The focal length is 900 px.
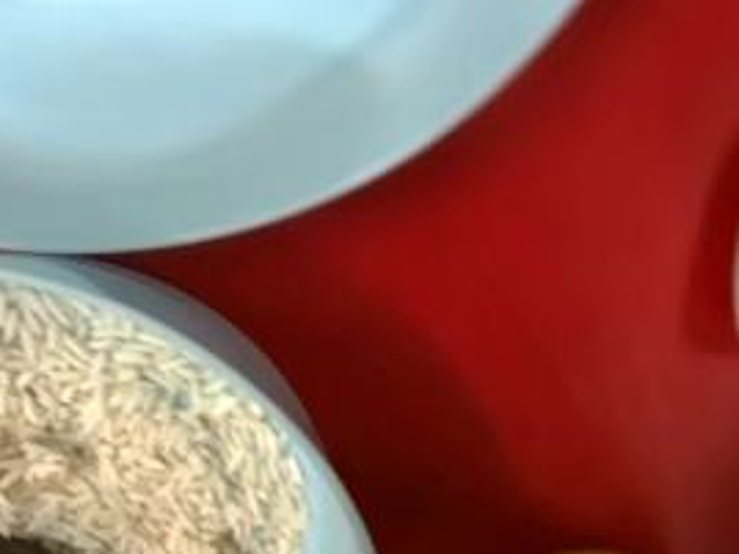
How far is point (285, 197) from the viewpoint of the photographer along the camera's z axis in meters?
0.143

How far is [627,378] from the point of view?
176mm

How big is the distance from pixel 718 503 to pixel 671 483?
0.040 ft

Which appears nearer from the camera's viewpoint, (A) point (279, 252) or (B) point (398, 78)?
(B) point (398, 78)

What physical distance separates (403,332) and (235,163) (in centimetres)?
4.5

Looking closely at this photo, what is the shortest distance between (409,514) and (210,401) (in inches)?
1.92

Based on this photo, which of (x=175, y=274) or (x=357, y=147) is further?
(x=175, y=274)

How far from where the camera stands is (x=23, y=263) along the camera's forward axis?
143 mm

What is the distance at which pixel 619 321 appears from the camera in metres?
0.172

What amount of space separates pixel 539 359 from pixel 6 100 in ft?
0.345

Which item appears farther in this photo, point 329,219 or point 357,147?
point 329,219

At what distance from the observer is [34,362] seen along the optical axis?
16.1cm

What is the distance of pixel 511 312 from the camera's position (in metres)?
0.171

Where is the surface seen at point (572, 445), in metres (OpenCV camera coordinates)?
(0.042, 0.035, 0.179)

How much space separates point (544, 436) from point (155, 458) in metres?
0.076

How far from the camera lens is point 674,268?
0.169 metres

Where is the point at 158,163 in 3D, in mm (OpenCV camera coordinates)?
(-35, -19, 157)

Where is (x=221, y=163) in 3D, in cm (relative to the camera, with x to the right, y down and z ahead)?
(-2.4, -1.8, 15.3)

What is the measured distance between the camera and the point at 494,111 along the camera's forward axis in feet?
0.526

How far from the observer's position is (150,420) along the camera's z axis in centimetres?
16.3

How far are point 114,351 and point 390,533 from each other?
6.7 cm
